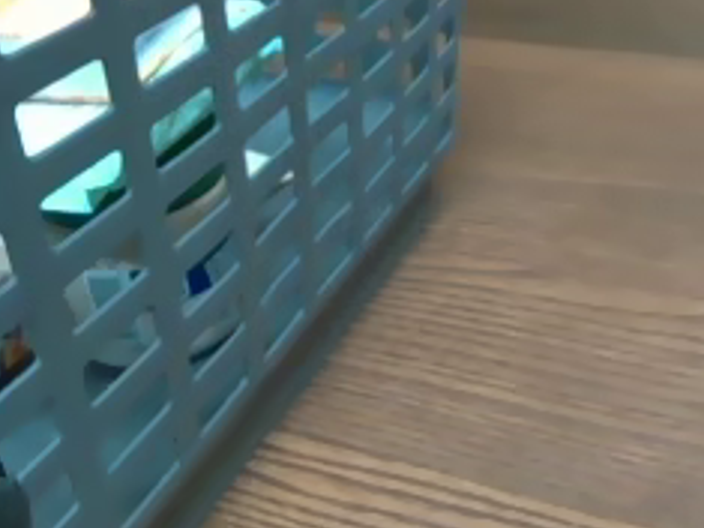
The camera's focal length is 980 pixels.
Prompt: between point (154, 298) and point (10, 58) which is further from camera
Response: point (154, 298)

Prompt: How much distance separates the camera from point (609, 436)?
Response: ~13.1 inches

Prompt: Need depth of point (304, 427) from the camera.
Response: ~14.2 inches

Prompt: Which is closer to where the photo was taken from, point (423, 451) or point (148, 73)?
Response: point (148, 73)

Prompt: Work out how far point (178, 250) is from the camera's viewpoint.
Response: ~10.8 inches

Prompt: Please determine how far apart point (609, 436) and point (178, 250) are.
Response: ~6.3 inches

